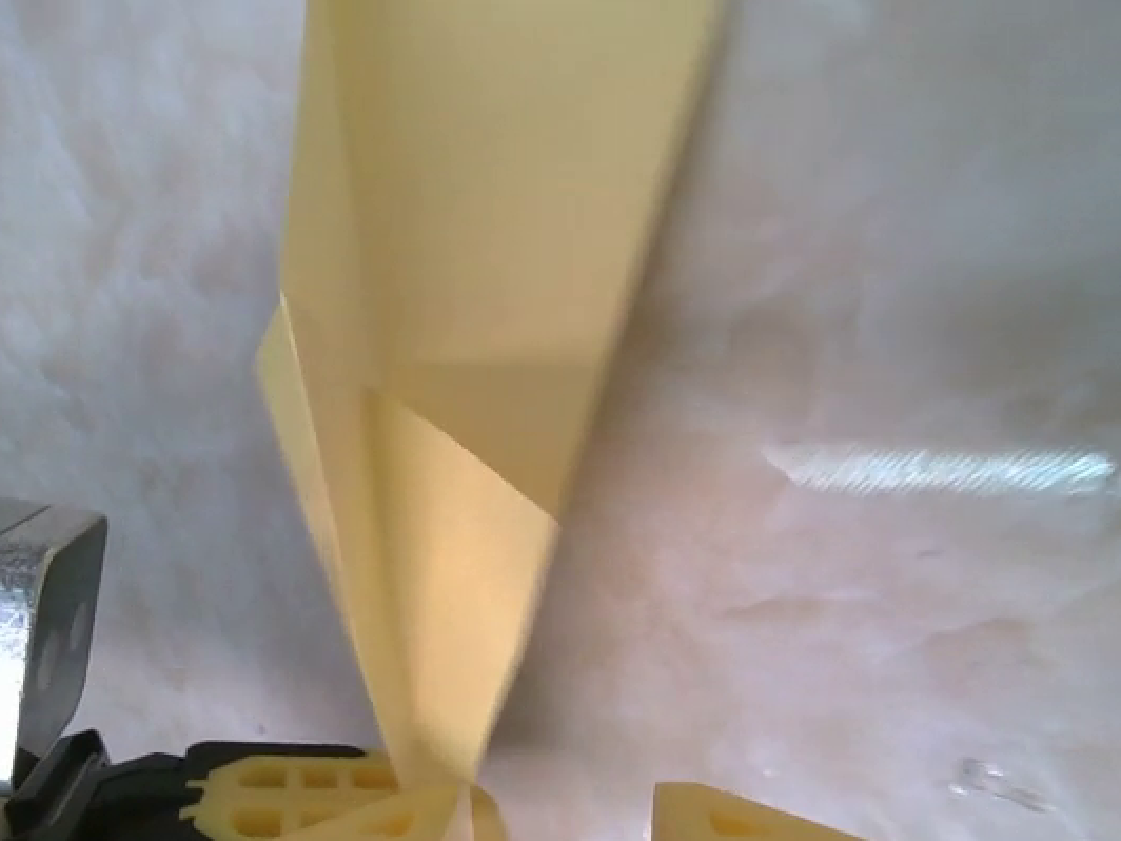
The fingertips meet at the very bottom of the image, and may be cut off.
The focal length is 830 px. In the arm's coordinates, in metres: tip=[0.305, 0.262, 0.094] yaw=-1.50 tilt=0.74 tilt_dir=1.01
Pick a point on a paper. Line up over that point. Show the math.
Paper: pixel (489, 140)
Going straight down, the gripper lands at: (822, 670)
Error right in the image ≈ -0.071 m
Error up in the image ≈ 0.115 m
Image right, in the arm's axes = (cos(yaw), sin(yaw)) = (cos(-1.50), sin(-1.50)) = (0.071, -0.997)
Image up, in the arm's axes = (-sin(yaw), cos(yaw)) = (0.997, 0.071)
Move = error right × image right + error up × image up = -0.071 × (0.071, -0.997) + 0.115 × (0.997, 0.071) = (0.110, 0.079) m
Goal = tip + move = (0.305, 0.262) + (0.110, 0.079) = (0.415, 0.341) m
Distance to move = √(0.110² + 0.079²) = 0.135 m
Lined up before the move (within 0.02 m)? 0.135 ≥ 0.02, so no
